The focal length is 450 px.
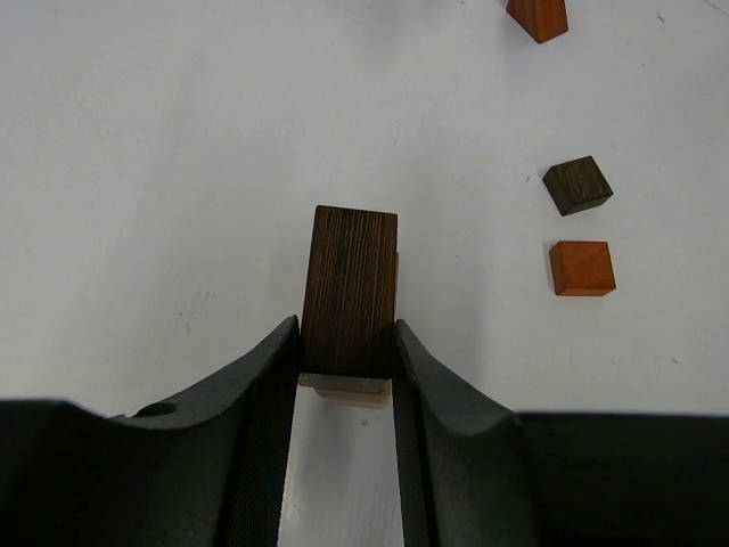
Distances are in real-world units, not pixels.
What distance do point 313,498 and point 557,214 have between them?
0.219 m

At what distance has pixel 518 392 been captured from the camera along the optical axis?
0.241m

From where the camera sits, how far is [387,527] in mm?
216

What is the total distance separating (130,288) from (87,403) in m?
0.065

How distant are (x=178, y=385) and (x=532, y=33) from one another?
1.131 feet

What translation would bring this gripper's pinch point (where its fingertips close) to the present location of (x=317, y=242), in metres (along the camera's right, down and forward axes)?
(-0.010, -0.029, 0.005)

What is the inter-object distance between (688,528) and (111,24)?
41.7 centimetres

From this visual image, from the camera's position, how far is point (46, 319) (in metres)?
0.248

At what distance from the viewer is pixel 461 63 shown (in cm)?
32.4

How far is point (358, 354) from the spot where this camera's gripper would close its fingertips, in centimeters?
1.2

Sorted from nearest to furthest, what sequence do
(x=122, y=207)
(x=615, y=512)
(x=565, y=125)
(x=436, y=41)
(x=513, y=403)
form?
(x=615, y=512) < (x=513, y=403) < (x=122, y=207) < (x=565, y=125) < (x=436, y=41)

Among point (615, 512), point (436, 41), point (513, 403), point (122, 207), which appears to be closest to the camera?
point (615, 512)

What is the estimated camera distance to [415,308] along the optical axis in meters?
0.257

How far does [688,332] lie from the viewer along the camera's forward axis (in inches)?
10.09

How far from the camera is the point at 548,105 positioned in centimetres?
31.2

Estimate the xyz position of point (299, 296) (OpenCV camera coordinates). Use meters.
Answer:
(-0.037, 0.012, 0.257)

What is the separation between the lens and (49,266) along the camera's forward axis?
0.851 feet

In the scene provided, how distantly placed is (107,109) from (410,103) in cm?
20.7

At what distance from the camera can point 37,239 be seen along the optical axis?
0.869 feet

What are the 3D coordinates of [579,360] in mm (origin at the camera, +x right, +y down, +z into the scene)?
(121, 47, 248)

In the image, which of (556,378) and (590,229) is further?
(590,229)

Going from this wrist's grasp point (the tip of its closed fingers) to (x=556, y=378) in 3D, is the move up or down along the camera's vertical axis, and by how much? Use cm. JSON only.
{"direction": "down", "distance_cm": 3.9}

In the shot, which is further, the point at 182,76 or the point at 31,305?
the point at 182,76

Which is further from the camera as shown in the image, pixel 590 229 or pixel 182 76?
pixel 182 76

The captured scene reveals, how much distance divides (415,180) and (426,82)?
8.3cm

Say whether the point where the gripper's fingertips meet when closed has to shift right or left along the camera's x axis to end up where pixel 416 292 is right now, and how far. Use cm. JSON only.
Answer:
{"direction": "right", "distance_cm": 3.7}

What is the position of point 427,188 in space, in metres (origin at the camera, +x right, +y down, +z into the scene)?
(0.041, -0.056, 0.285)
